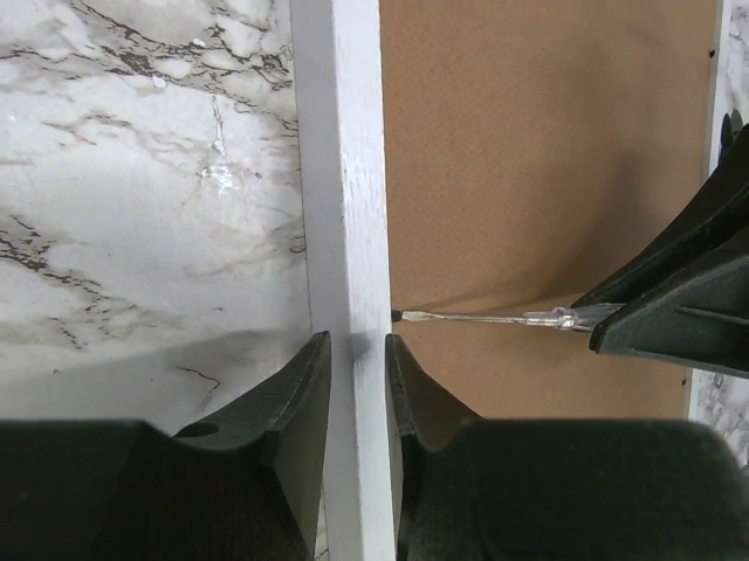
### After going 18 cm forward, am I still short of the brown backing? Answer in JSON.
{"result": false}

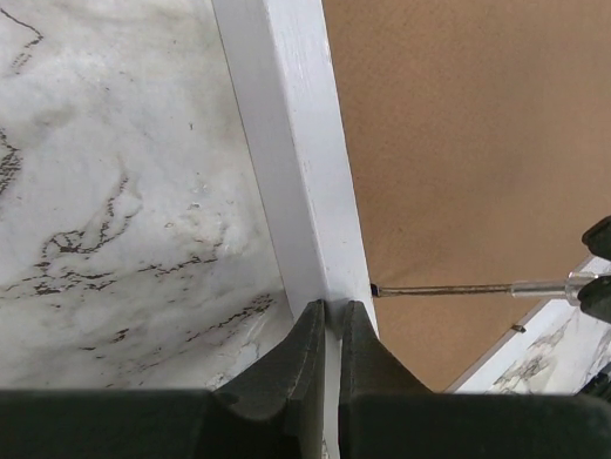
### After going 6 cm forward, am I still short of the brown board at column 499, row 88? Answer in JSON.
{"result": true}

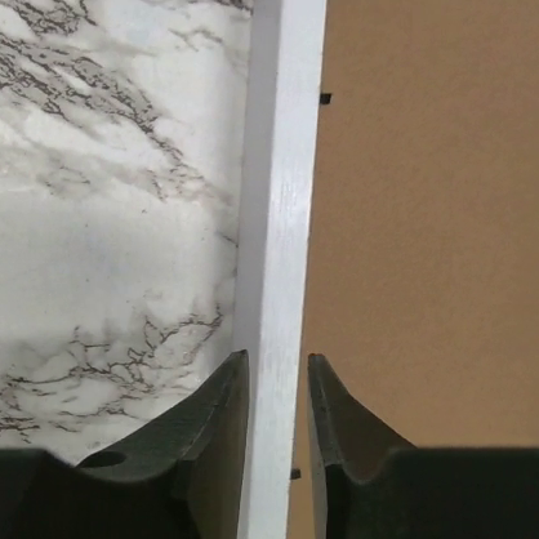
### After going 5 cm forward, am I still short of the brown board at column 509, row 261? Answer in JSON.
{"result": true}

